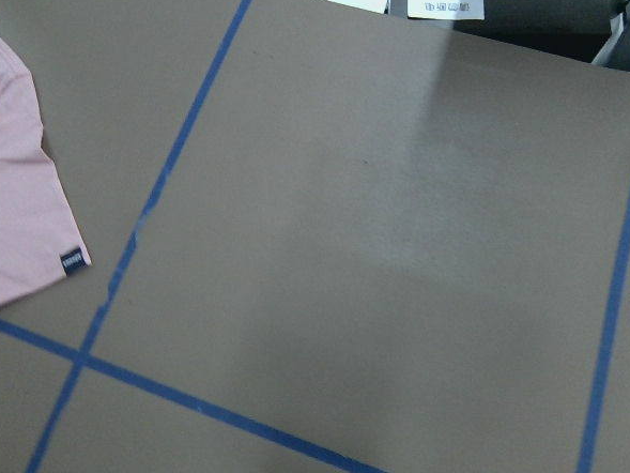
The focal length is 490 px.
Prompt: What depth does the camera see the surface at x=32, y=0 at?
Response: That's 54cm.

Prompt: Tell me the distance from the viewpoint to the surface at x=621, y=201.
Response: Around 43cm.

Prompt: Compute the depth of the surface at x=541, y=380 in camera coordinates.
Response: About 39cm.

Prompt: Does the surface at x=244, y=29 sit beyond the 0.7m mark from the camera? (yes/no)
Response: No.

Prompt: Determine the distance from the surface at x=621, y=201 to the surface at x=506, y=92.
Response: Looks like 14cm.

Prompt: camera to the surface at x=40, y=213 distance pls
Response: About 46cm.

